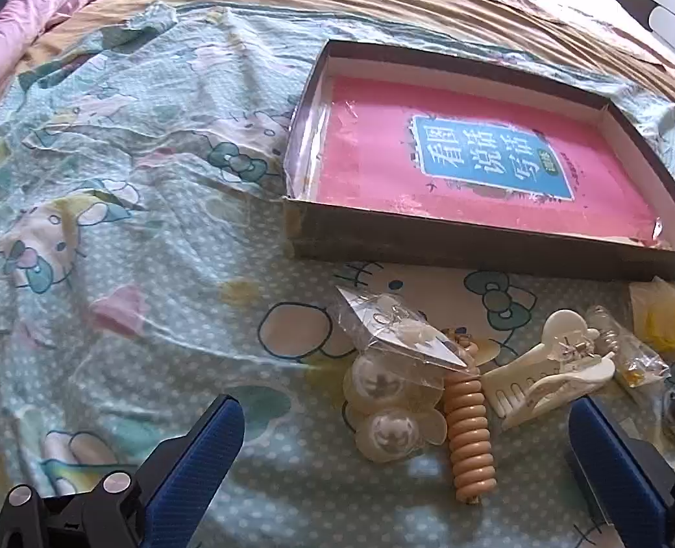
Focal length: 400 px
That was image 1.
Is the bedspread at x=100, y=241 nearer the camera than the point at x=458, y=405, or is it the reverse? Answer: point at x=458, y=405
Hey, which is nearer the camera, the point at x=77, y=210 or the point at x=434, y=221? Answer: point at x=434, y=221
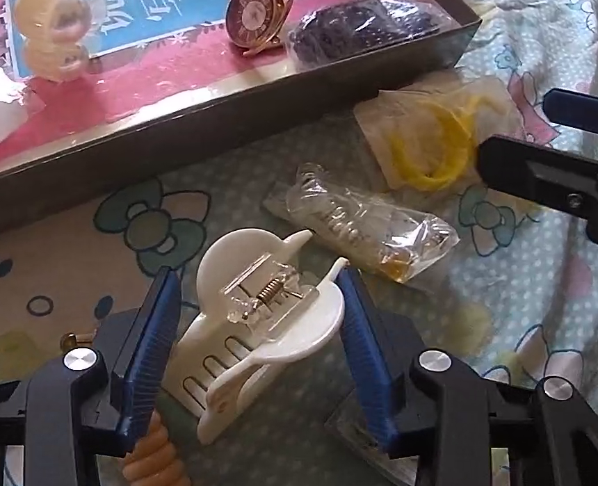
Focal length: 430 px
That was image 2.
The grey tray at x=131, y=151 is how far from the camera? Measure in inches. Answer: 5.1
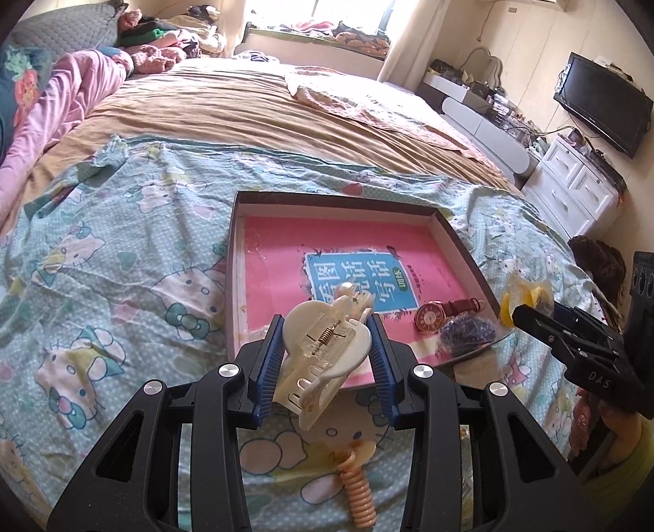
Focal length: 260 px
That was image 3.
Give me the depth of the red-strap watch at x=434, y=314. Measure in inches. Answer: 9.9
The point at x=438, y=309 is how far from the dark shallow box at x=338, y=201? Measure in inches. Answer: 7.2
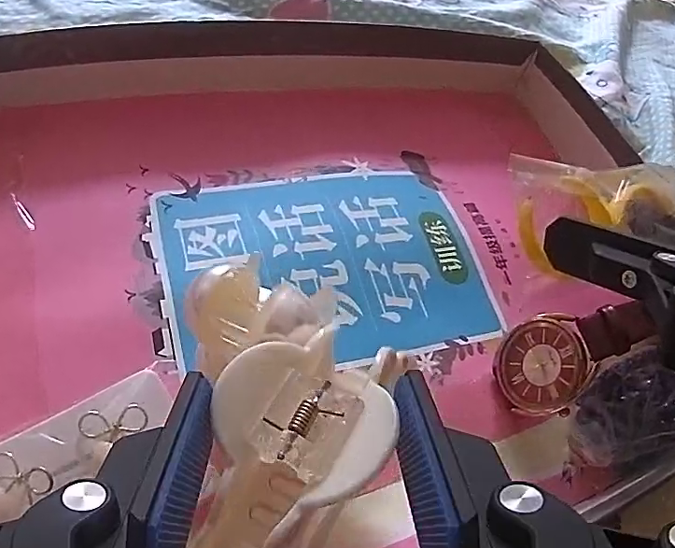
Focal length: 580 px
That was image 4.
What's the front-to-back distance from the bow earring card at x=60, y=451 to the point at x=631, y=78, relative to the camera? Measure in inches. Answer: 9.5
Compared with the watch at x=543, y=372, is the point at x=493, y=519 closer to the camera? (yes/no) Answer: yes
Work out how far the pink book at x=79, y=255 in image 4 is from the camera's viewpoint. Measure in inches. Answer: 7.4
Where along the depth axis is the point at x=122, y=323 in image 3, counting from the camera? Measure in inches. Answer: 7.2
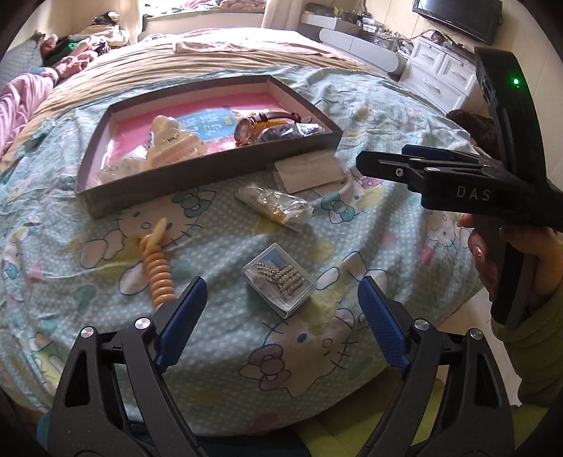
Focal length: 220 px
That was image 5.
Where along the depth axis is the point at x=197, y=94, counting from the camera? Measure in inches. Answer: 12.2
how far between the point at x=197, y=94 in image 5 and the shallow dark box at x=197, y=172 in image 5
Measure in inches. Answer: 8.9
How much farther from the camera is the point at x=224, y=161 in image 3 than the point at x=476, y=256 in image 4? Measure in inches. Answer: 6.1
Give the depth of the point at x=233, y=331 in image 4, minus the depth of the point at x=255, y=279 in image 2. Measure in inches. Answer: 1.1
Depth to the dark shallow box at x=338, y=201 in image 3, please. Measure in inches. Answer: 13.0
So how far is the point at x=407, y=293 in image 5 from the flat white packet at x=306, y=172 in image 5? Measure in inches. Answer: 6.2
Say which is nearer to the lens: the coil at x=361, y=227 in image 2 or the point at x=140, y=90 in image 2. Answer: coil at x=361, y=227 in image 2
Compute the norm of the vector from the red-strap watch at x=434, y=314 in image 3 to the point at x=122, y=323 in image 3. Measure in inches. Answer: 12.3
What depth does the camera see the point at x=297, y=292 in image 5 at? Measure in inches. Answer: 5.5
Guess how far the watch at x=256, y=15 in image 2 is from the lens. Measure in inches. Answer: 6.8
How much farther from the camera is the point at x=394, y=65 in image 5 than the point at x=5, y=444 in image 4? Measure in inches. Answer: 38.8
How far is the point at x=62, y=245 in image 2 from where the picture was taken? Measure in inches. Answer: 5.4
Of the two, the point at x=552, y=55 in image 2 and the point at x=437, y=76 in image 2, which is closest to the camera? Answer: point at x=437, y=76 in image 2
